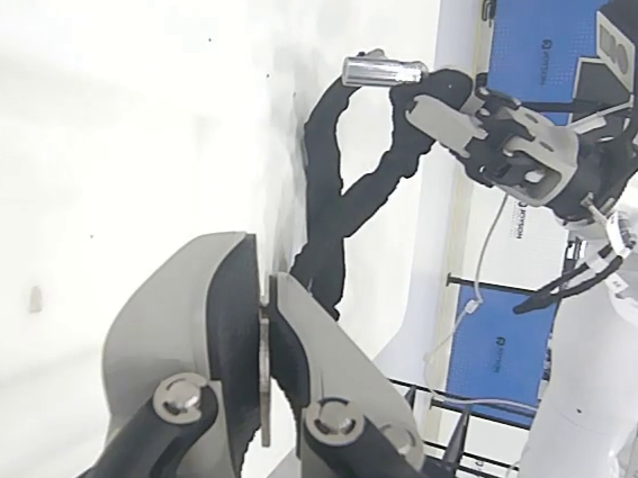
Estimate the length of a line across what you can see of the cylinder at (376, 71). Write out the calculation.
Actual size ~ 5.8 cm
Endpoints: (342, 71), (427, 71)
Size in pixels = 427 - 342 = 85 px
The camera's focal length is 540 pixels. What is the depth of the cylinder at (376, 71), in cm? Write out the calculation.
Distance = focal length * actual size / size in pixels = 540 * 5.8 / 85 = 36.8 cm
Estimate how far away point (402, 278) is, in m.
0.79
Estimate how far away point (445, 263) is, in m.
3.74
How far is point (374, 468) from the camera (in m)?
0.08
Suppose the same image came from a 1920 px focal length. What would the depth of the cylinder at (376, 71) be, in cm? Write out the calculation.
Distance = focal length * actual size / size in pixels = 1920 * 5.8 / 85 = 131.0 cm
